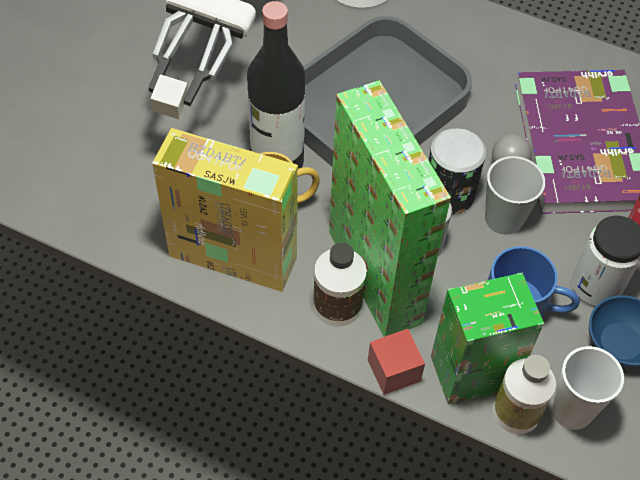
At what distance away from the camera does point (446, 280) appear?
1.416 metres

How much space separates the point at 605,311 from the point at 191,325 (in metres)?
0.922

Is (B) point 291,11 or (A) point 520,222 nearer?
(A) point 520,222

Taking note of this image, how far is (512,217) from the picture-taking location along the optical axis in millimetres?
1410

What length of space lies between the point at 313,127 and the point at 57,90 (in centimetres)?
39.2

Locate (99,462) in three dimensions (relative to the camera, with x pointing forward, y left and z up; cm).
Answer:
(189.3, 39.9, -40.3)

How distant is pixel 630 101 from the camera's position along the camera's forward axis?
5.114 feet

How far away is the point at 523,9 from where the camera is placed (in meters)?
2.530

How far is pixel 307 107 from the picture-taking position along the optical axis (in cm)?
156.9

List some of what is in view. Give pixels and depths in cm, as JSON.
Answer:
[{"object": "bottle", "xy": [524, 394], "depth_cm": 121.9}, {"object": "jar", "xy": [607, 260], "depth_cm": 131.0}]

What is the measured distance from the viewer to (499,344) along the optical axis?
120.3cm

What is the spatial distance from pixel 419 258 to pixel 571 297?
241 mm

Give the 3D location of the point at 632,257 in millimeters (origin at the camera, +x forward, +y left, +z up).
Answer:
(1297, -388, -22)

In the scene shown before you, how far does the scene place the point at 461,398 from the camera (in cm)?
131.4

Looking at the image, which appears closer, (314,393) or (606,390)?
(606,390)

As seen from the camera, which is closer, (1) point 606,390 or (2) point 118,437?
(1) point 606,390

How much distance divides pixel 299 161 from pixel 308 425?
2.111ft

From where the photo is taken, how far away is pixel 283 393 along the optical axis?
1.974 metres
